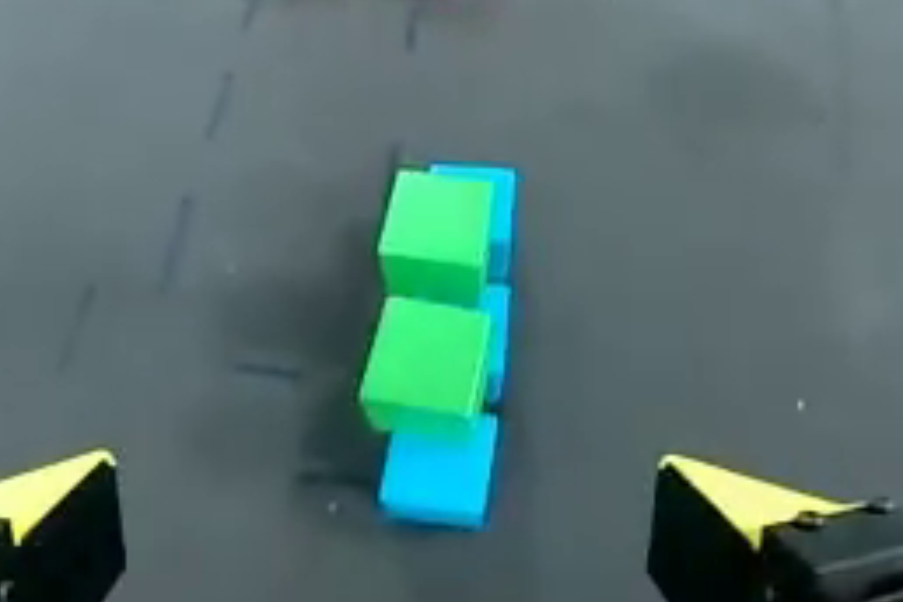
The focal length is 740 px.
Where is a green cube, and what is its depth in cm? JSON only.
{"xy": [425, 365], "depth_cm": 19.0}
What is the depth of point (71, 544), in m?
0.086
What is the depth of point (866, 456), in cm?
20.9
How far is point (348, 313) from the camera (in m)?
0.267
